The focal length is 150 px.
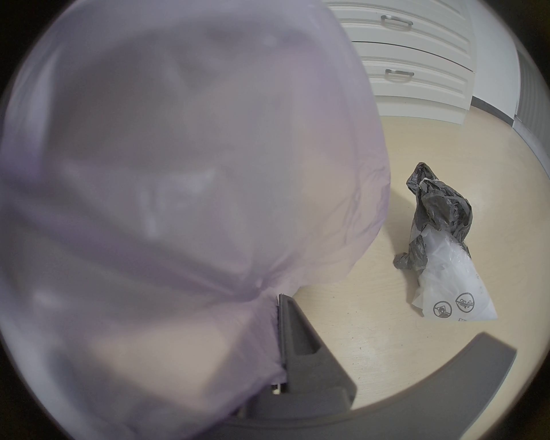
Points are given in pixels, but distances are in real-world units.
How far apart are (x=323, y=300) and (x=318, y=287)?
0.066 ft

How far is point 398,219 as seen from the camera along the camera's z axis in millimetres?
209

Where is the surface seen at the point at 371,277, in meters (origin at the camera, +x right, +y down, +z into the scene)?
(0.136, 0.082, 0.180)

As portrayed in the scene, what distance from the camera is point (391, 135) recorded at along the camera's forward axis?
33.3cm

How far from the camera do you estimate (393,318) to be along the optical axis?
14.0 centimetres

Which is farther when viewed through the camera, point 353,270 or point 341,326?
point 353,270

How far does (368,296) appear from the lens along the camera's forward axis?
16.8 cm

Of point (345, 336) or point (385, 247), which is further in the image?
point (385, 247)

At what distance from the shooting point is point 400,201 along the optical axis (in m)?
0.223

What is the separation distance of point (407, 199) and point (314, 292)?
0.240 meters

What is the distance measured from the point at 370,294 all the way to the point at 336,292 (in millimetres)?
48

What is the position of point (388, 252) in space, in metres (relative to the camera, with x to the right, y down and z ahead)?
(0.171, 0.049, 0.189)

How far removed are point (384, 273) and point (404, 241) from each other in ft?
0.215

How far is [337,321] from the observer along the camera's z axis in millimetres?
164

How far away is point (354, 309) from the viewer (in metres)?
0.165

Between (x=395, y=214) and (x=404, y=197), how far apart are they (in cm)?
5.0

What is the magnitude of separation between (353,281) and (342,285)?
0.053 feet

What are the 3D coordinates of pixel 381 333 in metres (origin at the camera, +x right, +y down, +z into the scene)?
(0.137, 0.145, 0.136)

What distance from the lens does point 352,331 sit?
150 mm

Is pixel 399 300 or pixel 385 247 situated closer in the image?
pixel 399 300

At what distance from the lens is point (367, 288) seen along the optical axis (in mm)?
175
